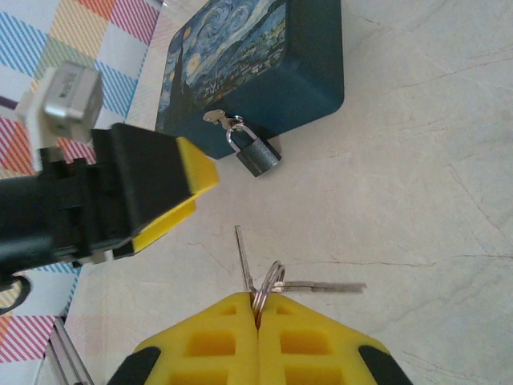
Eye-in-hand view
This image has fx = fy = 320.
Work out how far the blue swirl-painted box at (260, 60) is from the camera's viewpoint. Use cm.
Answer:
Around 21.5 centimeters
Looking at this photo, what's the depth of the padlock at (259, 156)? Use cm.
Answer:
Around 27.5 centimeters
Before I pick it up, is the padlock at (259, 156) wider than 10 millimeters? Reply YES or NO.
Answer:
YES
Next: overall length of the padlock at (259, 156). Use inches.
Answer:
Around 1.9 inches
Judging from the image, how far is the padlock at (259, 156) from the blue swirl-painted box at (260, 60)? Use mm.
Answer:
Around 84 millimeters
